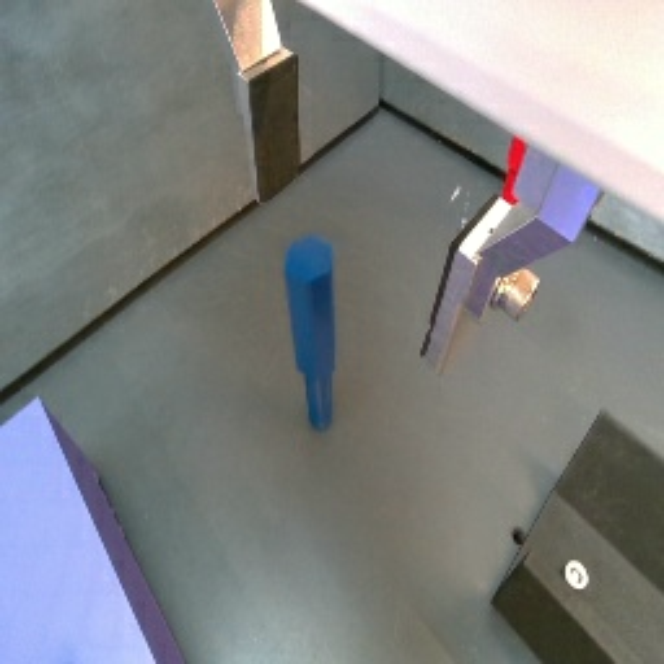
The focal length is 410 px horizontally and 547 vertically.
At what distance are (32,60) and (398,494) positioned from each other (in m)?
0.32

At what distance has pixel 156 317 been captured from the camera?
0.978ft

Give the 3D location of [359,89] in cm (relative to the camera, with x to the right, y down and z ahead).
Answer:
(3.5, -18.3, 40.2)

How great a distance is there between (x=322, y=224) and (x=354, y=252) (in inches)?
1.45

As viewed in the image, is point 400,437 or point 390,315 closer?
point 400,437

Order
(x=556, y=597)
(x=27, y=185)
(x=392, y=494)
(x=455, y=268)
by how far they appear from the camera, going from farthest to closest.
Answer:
(x=27, y=185) → (x=392, y=494) → (x=556, y=597) → (x=455, y=268)

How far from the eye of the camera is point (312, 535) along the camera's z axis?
0.22 m

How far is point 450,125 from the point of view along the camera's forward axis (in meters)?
0.38

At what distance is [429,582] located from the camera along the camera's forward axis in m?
0.20

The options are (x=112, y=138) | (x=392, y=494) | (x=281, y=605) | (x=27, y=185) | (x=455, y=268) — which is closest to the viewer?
(x=455, y=268)

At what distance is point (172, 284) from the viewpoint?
0.32 metres

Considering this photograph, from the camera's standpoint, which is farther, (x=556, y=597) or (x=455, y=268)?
(x=556, y=597)

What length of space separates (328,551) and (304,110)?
11.38 inches

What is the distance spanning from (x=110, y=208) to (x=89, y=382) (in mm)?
95

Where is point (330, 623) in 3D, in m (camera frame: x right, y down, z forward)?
(0.003, 0.106, 0.196)

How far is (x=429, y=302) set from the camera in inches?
11.56

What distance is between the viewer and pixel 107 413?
0.854 feet

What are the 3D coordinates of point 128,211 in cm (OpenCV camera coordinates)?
(-14.5, -6.9, 29.9)

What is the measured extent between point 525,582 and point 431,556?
0.05 m

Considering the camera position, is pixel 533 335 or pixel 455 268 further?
pixel 533 335

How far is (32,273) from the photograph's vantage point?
27.0 centimetres

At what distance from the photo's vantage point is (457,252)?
0.352ft

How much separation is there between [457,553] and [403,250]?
0.17 metres
